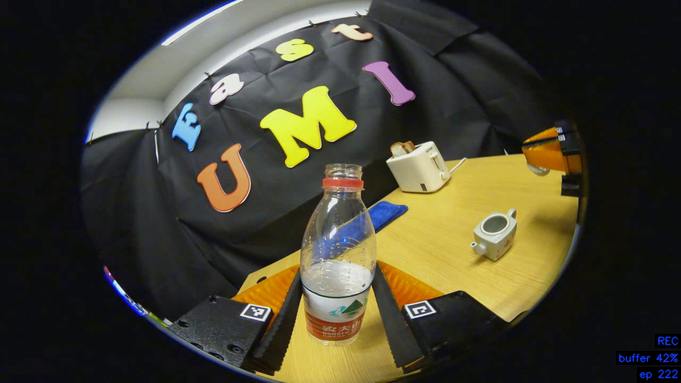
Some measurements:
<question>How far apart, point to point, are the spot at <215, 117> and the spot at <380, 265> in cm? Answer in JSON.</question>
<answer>{"value_cm": 92.7}</answer>
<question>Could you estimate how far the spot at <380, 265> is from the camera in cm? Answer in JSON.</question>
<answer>{"value_cm": 12.9}</answer>
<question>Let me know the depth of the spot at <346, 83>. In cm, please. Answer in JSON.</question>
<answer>{"value_cm": 56.3}</answer>
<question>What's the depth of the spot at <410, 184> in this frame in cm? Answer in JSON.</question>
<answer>{"value_cm": 53.5}</answer>
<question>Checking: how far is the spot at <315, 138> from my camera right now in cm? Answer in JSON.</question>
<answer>{"value_cm": 58.7}</answer>
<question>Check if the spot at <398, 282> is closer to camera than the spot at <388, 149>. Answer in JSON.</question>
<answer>{"value": true}</answer>
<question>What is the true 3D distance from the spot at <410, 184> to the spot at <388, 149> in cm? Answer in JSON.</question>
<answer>{"value_cm": 18.5}</answer>
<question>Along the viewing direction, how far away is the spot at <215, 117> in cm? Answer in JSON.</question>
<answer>{"value_cm": 57.6}</answer>
